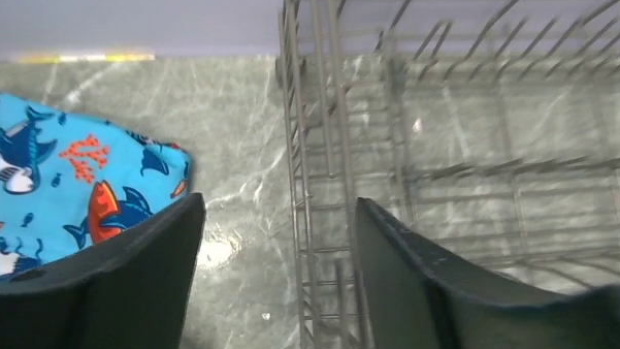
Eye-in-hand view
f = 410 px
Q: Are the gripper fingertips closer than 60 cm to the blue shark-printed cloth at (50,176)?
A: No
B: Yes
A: B
